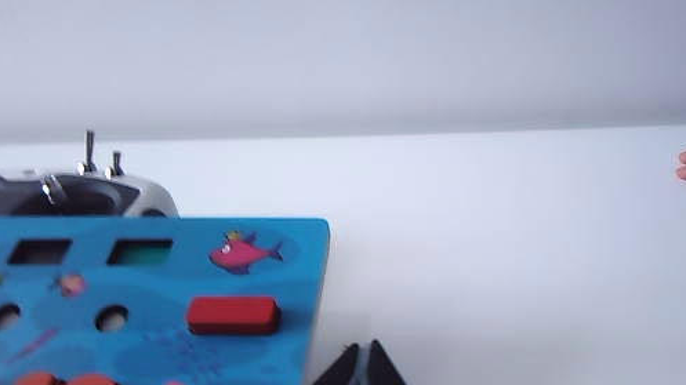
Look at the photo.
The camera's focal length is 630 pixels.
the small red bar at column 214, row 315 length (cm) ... 3.5
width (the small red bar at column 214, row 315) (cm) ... 1.4
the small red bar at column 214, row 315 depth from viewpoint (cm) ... 23.6
